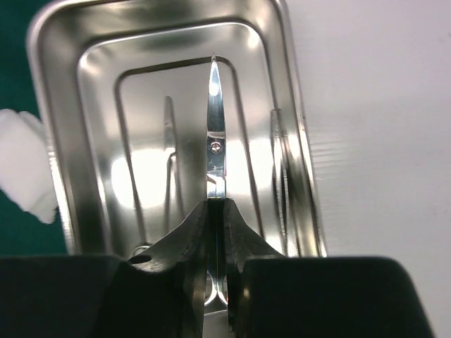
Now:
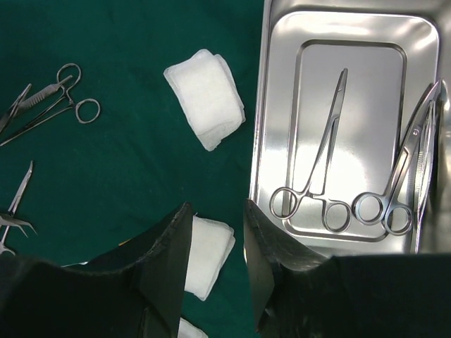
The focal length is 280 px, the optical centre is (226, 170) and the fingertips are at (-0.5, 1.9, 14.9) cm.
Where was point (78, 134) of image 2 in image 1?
out of view
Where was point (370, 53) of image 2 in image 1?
[192, 72]
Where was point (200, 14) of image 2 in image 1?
out of view
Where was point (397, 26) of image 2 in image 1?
[214, 36]
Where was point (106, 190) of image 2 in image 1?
out of view
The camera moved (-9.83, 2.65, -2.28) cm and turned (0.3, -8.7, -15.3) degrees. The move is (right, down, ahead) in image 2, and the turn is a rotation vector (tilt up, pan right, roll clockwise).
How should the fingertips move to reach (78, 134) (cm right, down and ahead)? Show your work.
Same point in image 1: out of view, so can't triangulate
Depth by eye ≈ 28.0 cm
Right of the camera ≈ -15.0 cm
Down from the camera ≈ -3.7 cm
Offset = (right, down, depth) - fingertips = (-15.0, -3.7, 28.0) - (-0.5, 1.9, 14.9) = (-14.5, -5.6, 13.1) cm
Would closing now pinch that exact spot? no
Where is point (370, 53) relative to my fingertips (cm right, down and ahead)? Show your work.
Same point in image 1: (192, 72)
Lens distortion: small
With the camera's turn undone = (192, 72) rotated by (-0.3, 8.7, 15.3) degrees = (261, 74)
Shift in x = 261 - 370 = -109 px
Pixels from centre = 261 - 226 = 35 px
Depth = (focal length × move right - pixels from centre × move ahead) / shift = (280 × (-9.83) - 35 × (-2.28)) / (-109) = (-2752.4 - (-79.8)) / (-109) = -2672.6 / (-109) = 24.5 cm
Right of the camera ≈ 12.7 cm
Down from the camera ≈ -10.4 cm
Offset = (right, down, depth) - fingertips = (12.7, -10.4, 24.5) - (-0.5, 1.9, 14.9) = (13.2, -12.3, 9.6) cm
Would closing now pinch that exact spot? no
